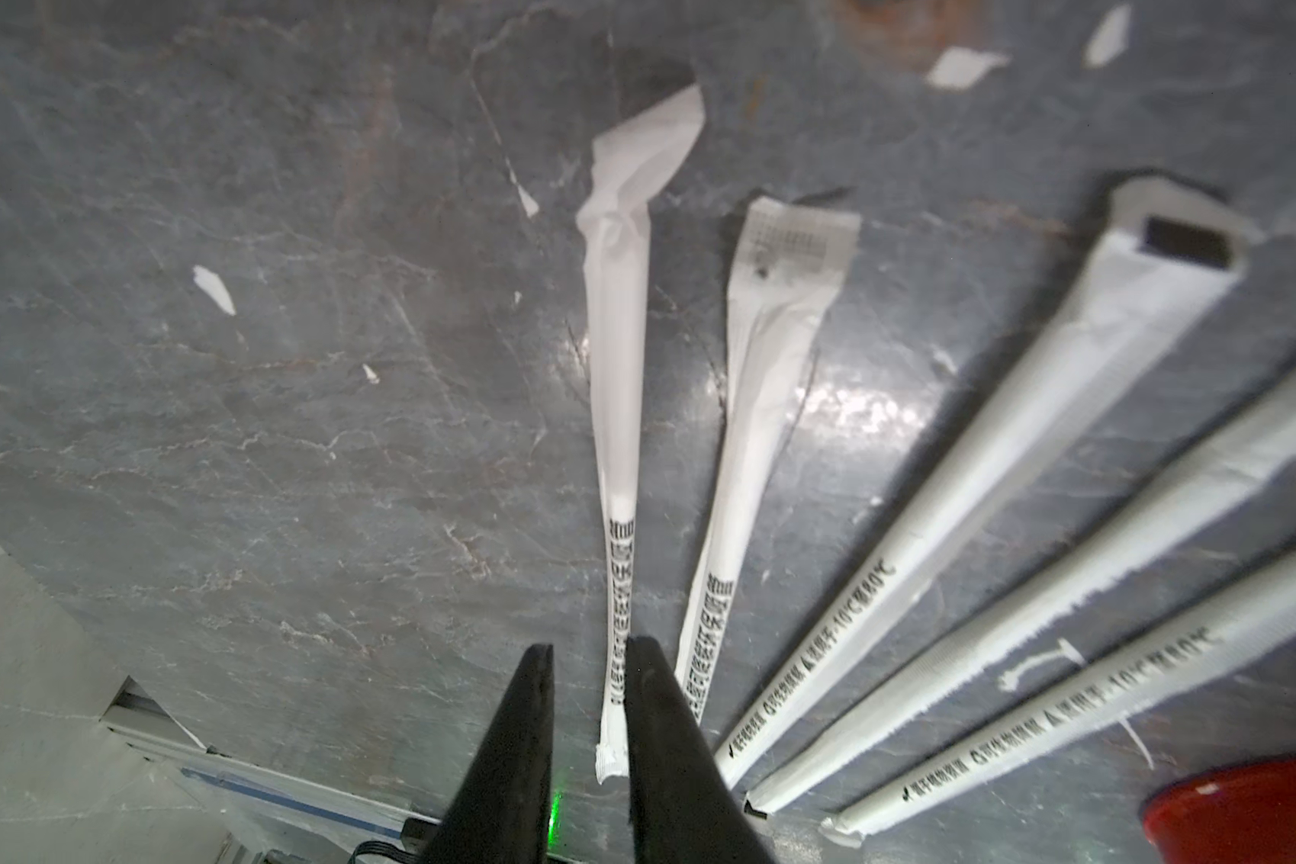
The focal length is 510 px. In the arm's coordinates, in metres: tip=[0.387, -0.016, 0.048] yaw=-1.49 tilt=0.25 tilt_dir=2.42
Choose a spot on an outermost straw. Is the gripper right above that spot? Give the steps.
Outermost straw: at (619, 439)
Where the gripper would land: (612, 541)
Gap right in the image ≈ 0.000 m
Gap up in the image ≈ 0.029 m
Image right, in the arm's axes = (cos(yaw), sin(yaw)) = (cos(-1.49), sin(-1.49)) = (0.081, -0.997)
Image up, in the arm's axes = (-sin(yaw), cos(yaw)) = (0.997, 0.081)
Move = gap right × image right + gap up × image up = 0.000 × (0.081, -0.997) + 0.029 × (0.997, 0.081) = (0.029, 0.002) m
New position = tip + move = (0.387, -0.016) + (0.029, 0.002) = (0.416, -0.014) m
Distance to move = √(0.029² + 0.002²) = 0.029 m
Lined up (within 0.02 m)? 0.029 ≥ 0.02, so no
